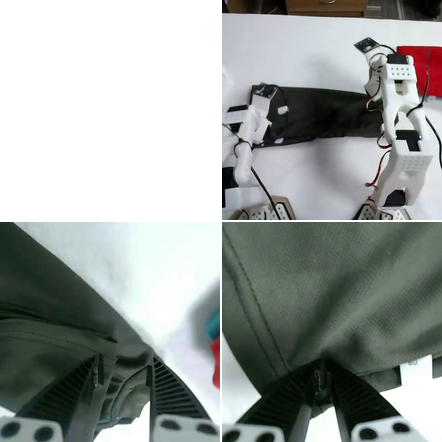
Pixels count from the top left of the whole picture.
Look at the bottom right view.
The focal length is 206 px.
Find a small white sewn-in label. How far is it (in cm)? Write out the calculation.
Position in the image: (415, 368)
Endpoints: (401, 377), (432, 367)
Apparent span = sqrt((432 - 401)**2 + (377 - 367)**2) = 33 px
True span ~ 1.9 cm
Depth = focal length * true span / apparent span = 206 * 1.9 / 33 = 11.9 cm
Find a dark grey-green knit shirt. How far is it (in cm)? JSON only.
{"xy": [349, 290], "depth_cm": 10.7}
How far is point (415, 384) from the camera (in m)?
0.132
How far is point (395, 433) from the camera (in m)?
0.074
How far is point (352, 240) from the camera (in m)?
0.100
